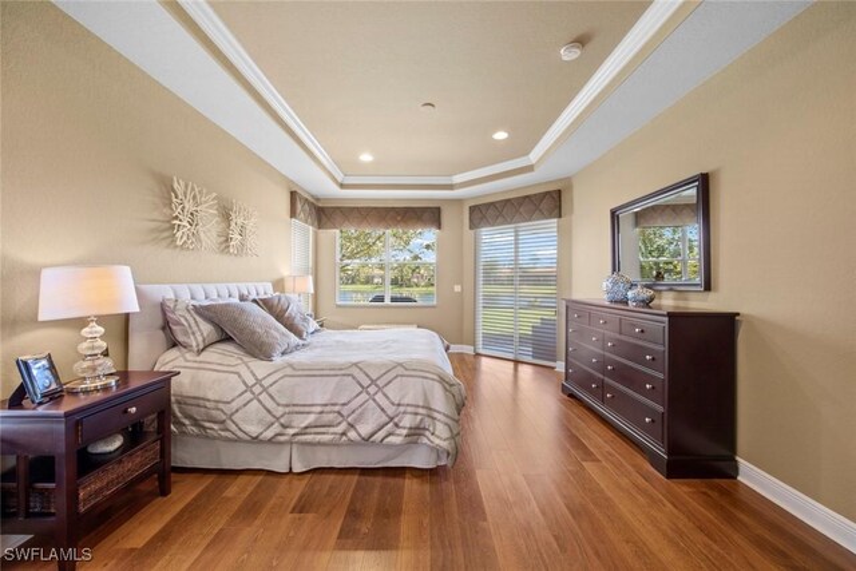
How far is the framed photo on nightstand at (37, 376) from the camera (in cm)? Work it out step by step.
Edges: (29, 355), (46, 402)
Actual size: about 21.3 cm
Size in pixels = sqrt((46 - 29)^2 + (402 - 355)^2) = 50 px
Focal length: about 340 px
Depth = focal length * actual size / size in pixels = 340 * 21.3 / 50 = 144.8 cm
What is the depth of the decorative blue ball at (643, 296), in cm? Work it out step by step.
Edges: (627, 296), (655, 296)
Actual size: about 22.0 cm
Size in pixels = 655 - 627 = 28 px
Depth = focal length * actual size / size in pixels = 340 * 22.0 / 28 = 267.1 cm
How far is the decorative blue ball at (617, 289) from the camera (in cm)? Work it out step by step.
Edges: (617, 272), (617, 302)
Actual size: about 26.6 cm
Size in pixels = 302 - 272 = 30 px
Depth = focal length * actual size / size in pixels = 340 * 26.6 / 30 = 301.5 cm
